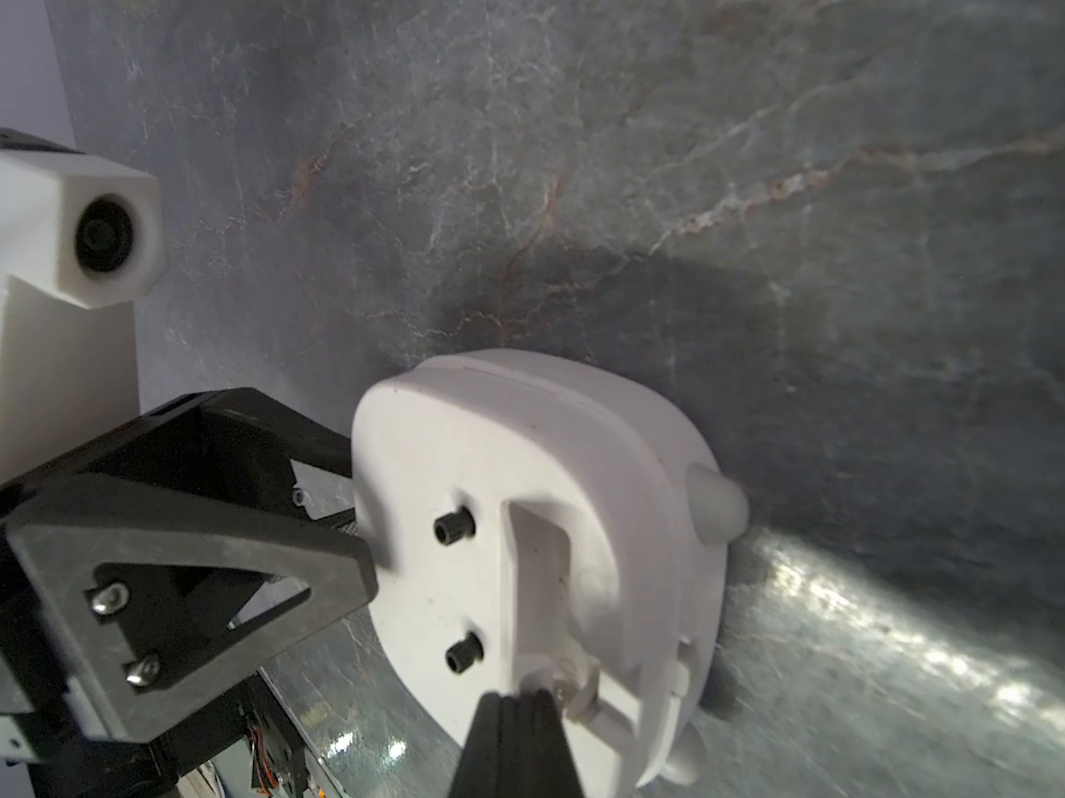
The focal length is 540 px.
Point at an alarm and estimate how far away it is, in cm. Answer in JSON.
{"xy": [533, 487], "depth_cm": 10.2}
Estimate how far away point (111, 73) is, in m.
0.343
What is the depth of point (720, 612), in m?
0.121
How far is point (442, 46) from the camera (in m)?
0.141
